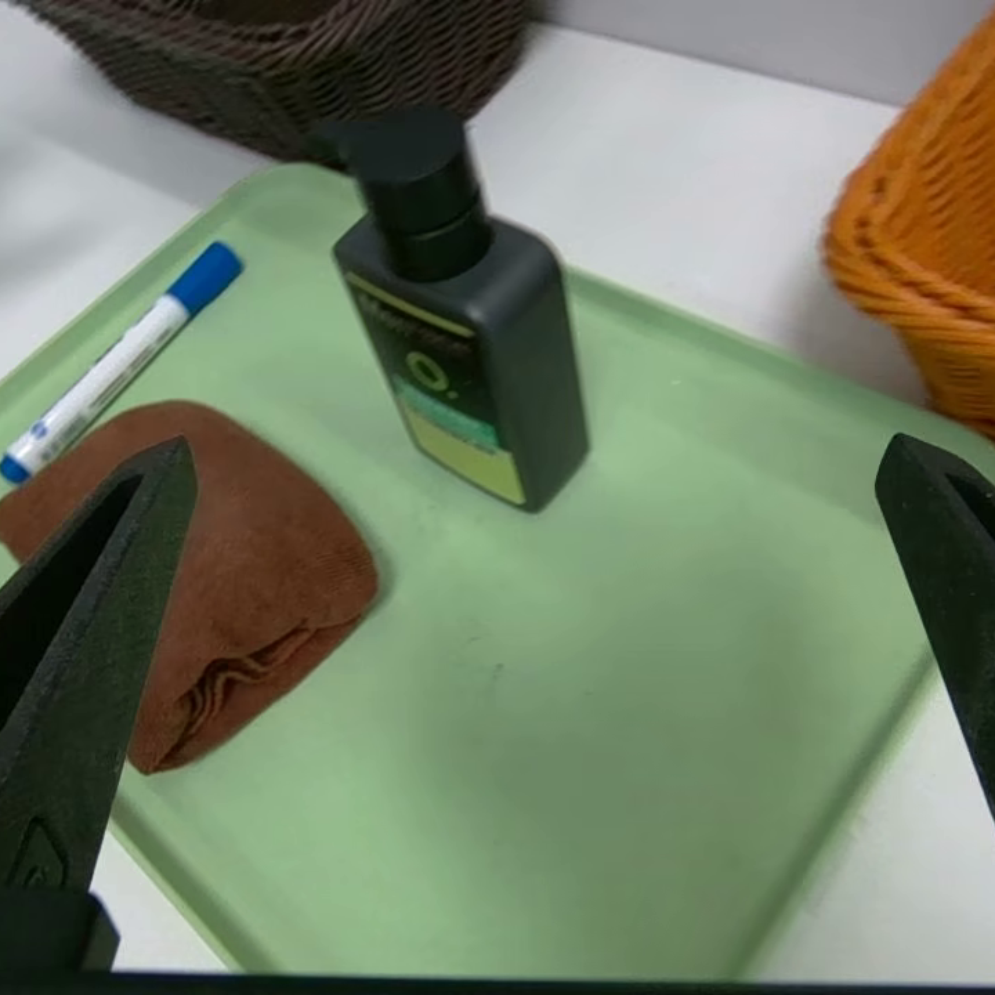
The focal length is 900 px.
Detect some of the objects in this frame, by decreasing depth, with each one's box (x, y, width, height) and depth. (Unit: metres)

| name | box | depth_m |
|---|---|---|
| dark brown wicker basket | [18, 0, 509, 159] | 0.365 |
| black bottle | [329, 108, 260, 403] | 0.240 |

